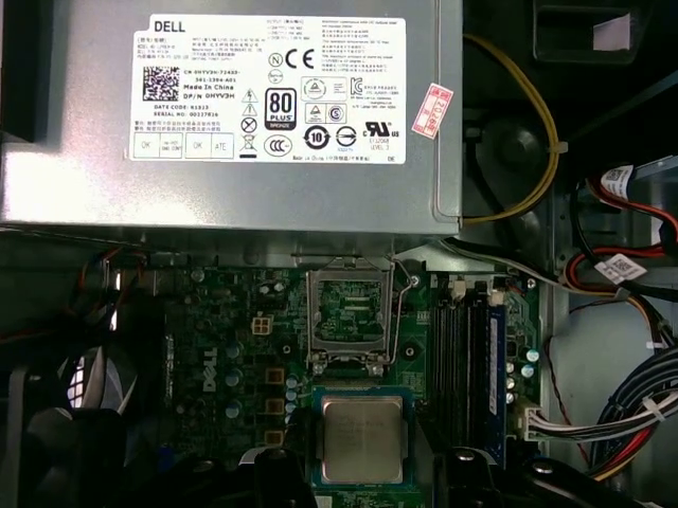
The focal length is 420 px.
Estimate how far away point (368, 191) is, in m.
0.117
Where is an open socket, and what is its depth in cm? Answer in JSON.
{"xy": [351, 309], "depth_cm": 25.8}
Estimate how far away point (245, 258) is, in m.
0.264
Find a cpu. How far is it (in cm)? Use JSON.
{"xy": [363, 438], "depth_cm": 15.2}
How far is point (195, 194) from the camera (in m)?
0.117
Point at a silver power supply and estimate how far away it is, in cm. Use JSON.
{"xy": [232, 106], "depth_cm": 11.7}
